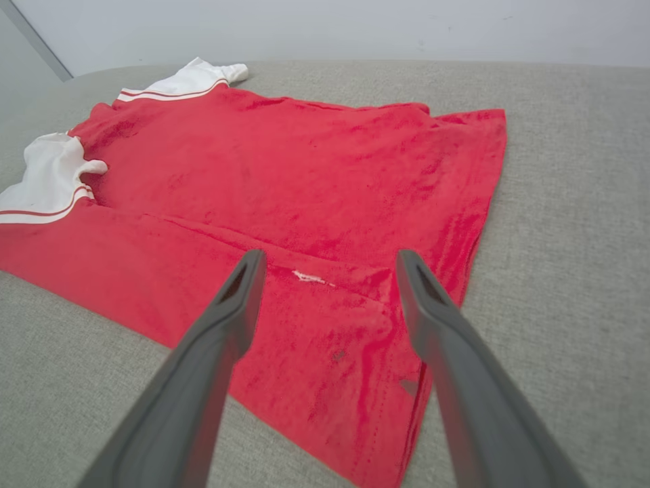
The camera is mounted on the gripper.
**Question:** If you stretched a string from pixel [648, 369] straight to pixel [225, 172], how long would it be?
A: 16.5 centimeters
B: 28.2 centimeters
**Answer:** B: 28.2 centimeters

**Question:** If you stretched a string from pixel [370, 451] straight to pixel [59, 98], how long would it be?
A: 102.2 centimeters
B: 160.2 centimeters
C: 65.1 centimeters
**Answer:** C: 65.1 centimeters

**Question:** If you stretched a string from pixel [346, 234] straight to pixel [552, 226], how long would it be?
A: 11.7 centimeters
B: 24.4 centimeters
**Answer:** A: 11.7 centimeters

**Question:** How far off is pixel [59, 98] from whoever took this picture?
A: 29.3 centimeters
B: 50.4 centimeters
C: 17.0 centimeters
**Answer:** B: 50.4 centimeters

